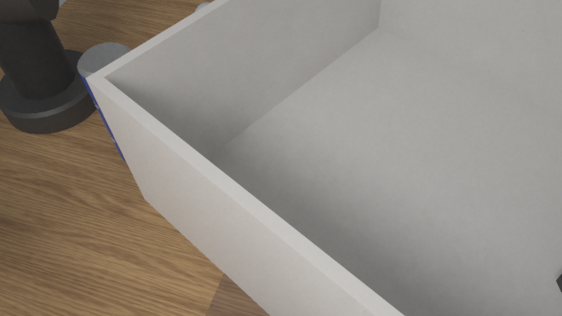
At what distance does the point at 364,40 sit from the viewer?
0.678 metres

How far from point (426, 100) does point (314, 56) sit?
143 mm

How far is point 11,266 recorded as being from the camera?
0.497 meters

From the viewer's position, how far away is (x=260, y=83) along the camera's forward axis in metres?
0.564

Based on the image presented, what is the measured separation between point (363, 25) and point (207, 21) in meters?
0.272

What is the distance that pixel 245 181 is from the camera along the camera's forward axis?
0.540m

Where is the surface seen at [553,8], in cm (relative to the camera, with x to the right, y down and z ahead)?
(27.2, -14.9, 50.4)

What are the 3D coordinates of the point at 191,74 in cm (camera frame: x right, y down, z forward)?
(-8.4, -7.8, 47.7)

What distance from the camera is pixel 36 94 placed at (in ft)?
1.933

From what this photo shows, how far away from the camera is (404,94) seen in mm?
609

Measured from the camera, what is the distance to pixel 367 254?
0.476 m

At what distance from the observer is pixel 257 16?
1.650 feet

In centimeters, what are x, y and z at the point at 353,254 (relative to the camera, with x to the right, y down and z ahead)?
(6.9, 9.2, 47.7)

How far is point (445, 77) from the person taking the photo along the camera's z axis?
0.623 meters
